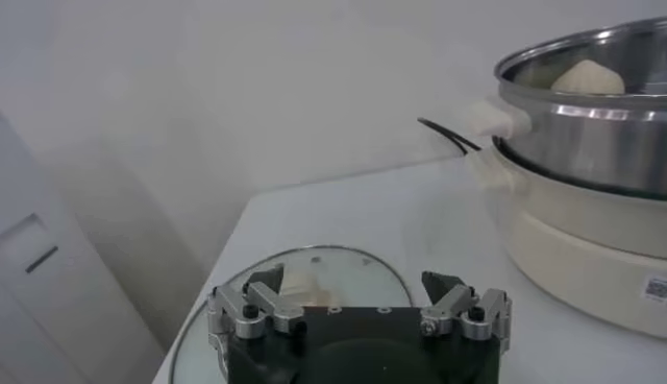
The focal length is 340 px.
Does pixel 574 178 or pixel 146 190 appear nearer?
pixel 574 178

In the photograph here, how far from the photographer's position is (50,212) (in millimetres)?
626

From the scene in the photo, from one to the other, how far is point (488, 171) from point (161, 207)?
700 mm

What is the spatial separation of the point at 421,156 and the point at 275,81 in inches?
12.78

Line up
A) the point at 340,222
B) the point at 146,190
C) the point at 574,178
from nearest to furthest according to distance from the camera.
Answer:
1. the point at 574,178
2. the point at 340,222
3. the point at 146,190

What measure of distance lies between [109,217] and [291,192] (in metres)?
0.440

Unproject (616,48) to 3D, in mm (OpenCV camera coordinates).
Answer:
(333, -172, 402)

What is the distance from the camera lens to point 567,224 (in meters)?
0.303

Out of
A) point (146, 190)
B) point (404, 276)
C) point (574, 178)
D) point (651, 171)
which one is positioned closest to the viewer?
point (651, 171)

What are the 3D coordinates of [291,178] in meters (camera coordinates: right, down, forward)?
(-0.095, -0.031, 0.737)

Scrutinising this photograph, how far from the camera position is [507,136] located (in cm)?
30.6

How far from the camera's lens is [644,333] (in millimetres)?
294

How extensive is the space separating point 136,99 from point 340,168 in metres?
0.424

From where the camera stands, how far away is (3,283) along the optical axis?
533 millimetres

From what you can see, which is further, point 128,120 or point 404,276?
point 128,120

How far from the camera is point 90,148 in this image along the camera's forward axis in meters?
0.713

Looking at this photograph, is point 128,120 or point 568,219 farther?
point 128,120

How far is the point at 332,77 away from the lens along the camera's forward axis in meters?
0.640

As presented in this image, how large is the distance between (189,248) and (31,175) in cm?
33.4

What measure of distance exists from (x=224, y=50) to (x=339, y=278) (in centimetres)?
45.5

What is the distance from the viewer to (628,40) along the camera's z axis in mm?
398

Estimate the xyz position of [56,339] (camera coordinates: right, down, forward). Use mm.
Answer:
(-484, 253, 589)

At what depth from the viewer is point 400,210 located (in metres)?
0.583
